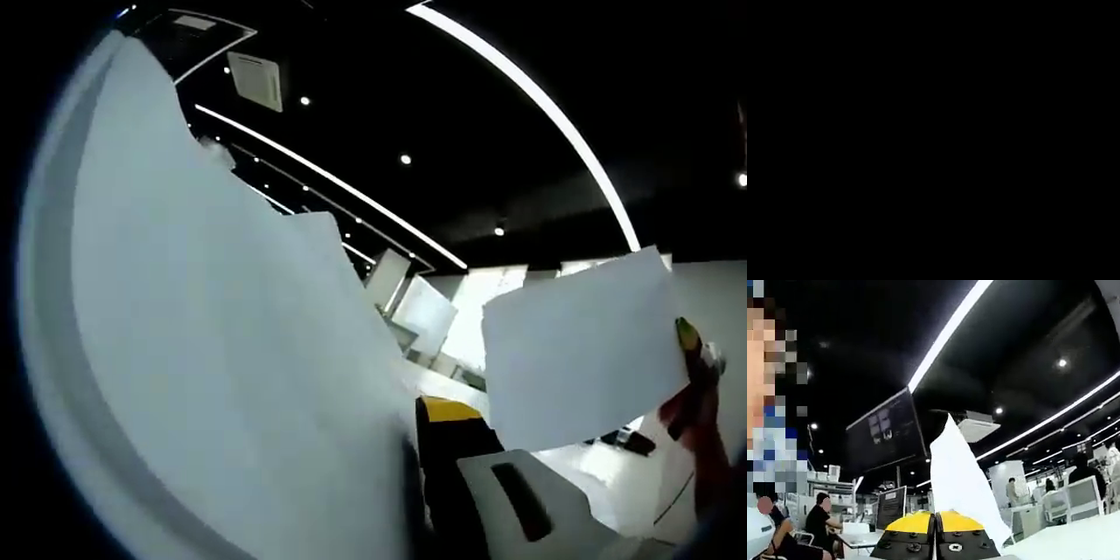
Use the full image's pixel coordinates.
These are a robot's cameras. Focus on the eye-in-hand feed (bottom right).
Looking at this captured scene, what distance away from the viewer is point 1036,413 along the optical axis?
3.87 meters

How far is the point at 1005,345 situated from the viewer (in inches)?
92.88

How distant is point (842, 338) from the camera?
2118 millimetres

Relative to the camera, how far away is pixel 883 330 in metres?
2.14

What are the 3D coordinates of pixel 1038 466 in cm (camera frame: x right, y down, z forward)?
(365.6, 158.7, 552.6)

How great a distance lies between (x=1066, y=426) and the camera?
451.3cm

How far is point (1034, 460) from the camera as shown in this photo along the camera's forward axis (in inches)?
221.95

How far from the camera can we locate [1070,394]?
128.87 inches

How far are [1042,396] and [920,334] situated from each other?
2.76 m

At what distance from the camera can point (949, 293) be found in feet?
5.89

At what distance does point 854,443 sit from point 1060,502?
10.813 feet

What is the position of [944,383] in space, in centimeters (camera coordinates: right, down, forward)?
(18.6, -59.9, 299.9)

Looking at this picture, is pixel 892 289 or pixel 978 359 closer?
pixel 892 289

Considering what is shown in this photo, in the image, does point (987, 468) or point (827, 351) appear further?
point (987, 468)

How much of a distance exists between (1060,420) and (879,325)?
5043 millimetres

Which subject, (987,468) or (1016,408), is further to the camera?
(987,468)

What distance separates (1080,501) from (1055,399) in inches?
102.32
